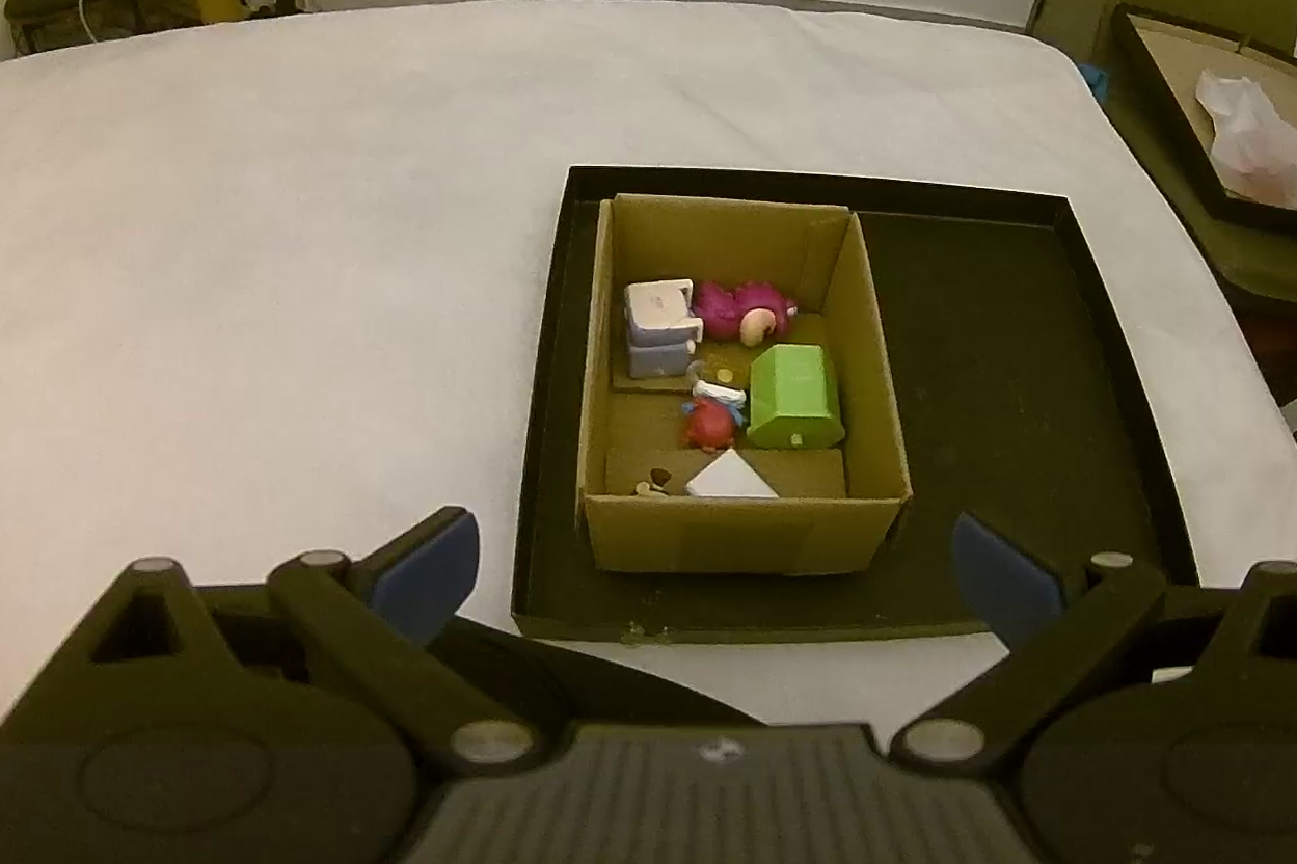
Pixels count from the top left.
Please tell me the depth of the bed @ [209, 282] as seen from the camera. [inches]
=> 19.3 inches
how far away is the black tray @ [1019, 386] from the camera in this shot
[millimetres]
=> 491 millimetres
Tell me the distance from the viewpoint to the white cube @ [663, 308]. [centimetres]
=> 43.6 centimetres
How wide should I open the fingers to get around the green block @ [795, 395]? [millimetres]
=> 48 millimetres
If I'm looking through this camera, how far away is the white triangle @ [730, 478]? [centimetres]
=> 39.6 centimetres
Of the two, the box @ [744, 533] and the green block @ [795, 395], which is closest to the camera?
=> The box
